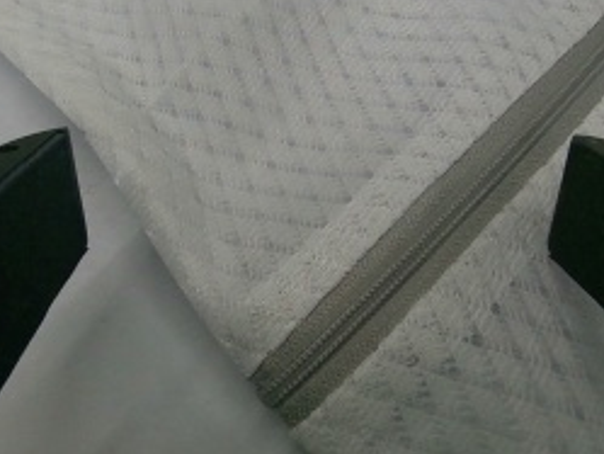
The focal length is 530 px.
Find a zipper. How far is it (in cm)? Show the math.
Pixel: (445, 229)
Opposite edges: (504, 115), (548, 157)
Apparent size = √((548 - 504)² + (157 - 115)²) = 61 px
True size ≈ 1.4 cm
Depth = focal length · true size / apparent size = 530 · 1.4 / 61 = 12.2 cm
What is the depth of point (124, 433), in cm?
10.9
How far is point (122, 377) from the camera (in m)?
0.112
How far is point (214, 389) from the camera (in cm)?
11.1
